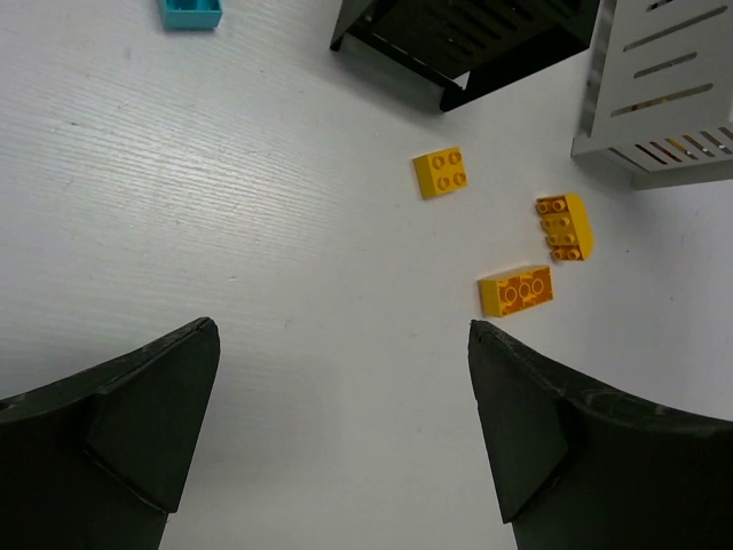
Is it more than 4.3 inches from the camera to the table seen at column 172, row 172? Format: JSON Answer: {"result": true}
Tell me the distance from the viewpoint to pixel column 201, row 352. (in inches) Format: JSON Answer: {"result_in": 5.3}
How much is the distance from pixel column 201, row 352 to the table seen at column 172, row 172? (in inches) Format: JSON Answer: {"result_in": 7.0}
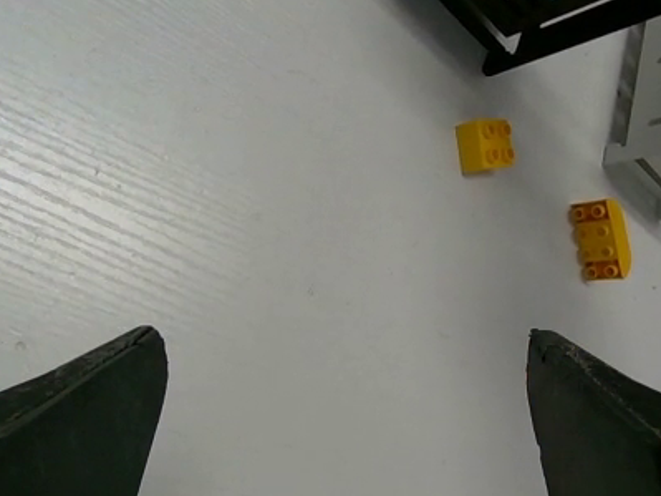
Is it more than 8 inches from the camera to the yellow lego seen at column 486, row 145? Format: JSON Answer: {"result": true}
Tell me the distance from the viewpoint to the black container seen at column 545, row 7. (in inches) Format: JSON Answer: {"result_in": 15.3}
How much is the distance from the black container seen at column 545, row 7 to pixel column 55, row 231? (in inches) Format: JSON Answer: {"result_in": 11.9}
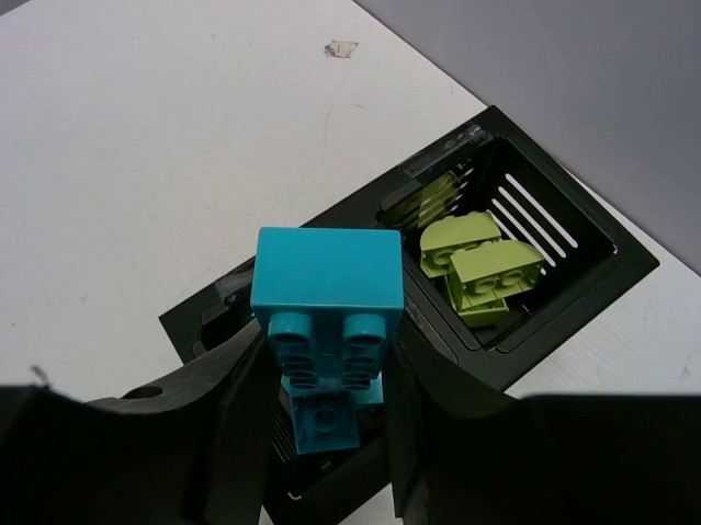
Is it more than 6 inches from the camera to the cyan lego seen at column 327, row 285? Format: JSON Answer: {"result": false}
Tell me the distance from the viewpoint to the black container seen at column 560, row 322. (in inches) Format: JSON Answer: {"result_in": 6.8}
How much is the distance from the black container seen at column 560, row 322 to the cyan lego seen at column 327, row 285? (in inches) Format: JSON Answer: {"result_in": 4.8}
